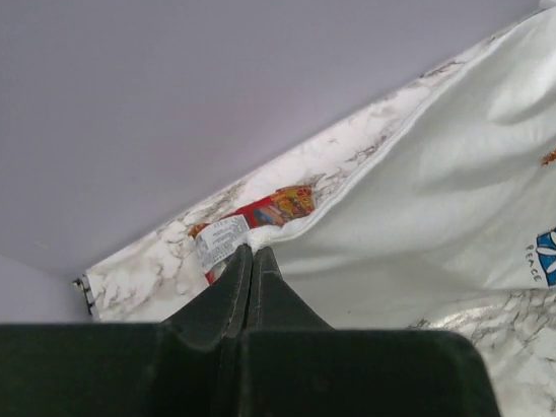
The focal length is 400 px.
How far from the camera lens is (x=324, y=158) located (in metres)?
0.68

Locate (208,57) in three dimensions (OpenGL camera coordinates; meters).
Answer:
(-0.086, 0.187, -0.489)

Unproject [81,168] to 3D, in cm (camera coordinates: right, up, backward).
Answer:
(-26.2, 5.3, -52.3)

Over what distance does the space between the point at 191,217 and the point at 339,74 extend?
33.9 cm

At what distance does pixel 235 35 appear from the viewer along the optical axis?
48.3 centimetres

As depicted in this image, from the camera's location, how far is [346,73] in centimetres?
62.9

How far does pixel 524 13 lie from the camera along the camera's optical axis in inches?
28.89

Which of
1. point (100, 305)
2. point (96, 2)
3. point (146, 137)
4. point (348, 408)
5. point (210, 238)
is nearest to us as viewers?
point (348, 408)

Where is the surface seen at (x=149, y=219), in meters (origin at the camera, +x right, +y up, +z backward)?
(-0.217, -0.019, -0.669)

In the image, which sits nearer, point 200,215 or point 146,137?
point 146,137

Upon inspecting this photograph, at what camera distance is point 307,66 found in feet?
1.90

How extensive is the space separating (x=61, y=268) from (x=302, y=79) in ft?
1.64

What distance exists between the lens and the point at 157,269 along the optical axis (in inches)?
25.60

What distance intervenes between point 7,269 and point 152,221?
0.720 ft

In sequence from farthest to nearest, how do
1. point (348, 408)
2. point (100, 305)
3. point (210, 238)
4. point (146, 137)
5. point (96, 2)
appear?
point (100, 305) > point (210, 238) > point (146, 137) > point (96, 2) > point (348, 408)

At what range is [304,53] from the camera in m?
0.56

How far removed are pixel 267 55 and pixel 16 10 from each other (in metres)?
0.29

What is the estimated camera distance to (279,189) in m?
0.63

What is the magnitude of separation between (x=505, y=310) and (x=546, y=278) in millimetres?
66

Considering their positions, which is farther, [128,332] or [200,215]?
[200,215]

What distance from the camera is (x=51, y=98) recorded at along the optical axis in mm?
431

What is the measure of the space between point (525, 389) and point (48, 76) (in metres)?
0.66

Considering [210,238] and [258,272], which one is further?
[210,238]
